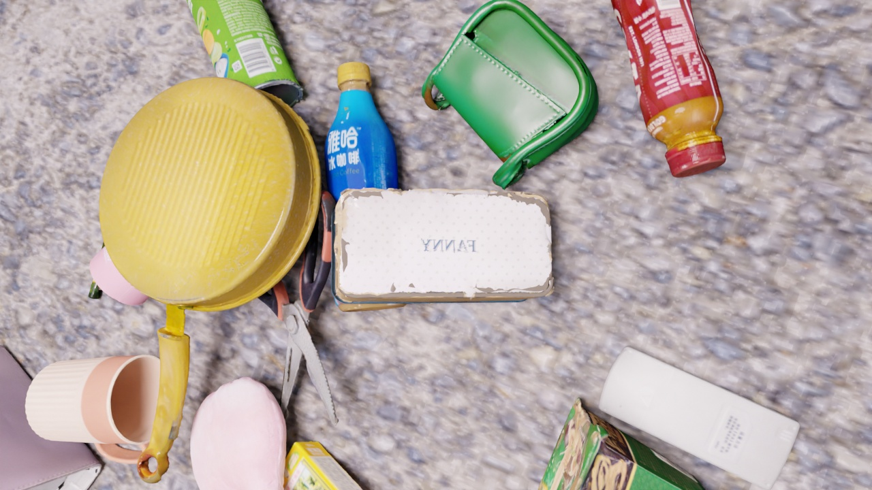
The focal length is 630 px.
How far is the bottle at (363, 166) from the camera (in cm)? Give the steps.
Endpoints: (354, 62), (371, 309)
Actual size ≈ 21.8 cm
Size in pixels = √((371 − 354)² + (309 − 62)²) = 248 px
Depth = focal length × actual size / size in pixels = 630 × 21.8 / 248 = 55.4 cm
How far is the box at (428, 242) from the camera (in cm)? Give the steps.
Endpoints: (333, 249), (552, 249)
Actual size ≈ 17.1 cm
Size in pixels = 552 − 333 = 219 px
Depth = focal length × actual size / size in pixels = 630 × 17.1 / 219 = 49.2 cm
